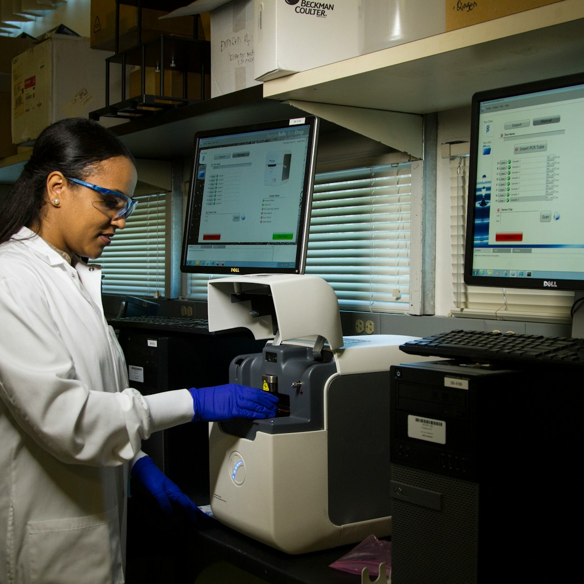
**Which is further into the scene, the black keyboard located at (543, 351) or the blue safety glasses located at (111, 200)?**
blue safety glasses

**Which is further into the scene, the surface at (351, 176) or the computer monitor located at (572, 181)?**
surface at (351, 176)

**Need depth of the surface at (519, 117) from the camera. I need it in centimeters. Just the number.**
192

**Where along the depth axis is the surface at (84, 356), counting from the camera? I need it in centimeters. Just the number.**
196

